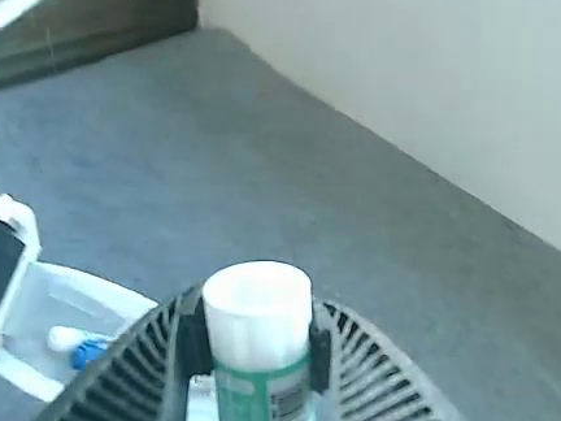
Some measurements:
### Say how far the spot at (x=125, y=270) is from the white cap at (x=259, y=317). A rough figure will do. Reply in plain English.
The spot at (x=125, y=270) and the white cap at (x=259, y=317) are 38 centimetres apart.

### Depth estimate for the white cap at (x=259, y=317), please. A rough figure will do. Reply in plain English.
The camera sees the white cap at (x=259, y=317) at a depth of 11 centimetres.

### How far does the camera sit from the spot at (x=401, y=198)? A rough figure will do. Reply in plain English.
Relative to the camera, the spot at (x=401, y=198) sits at a depth of 54 centimetres.

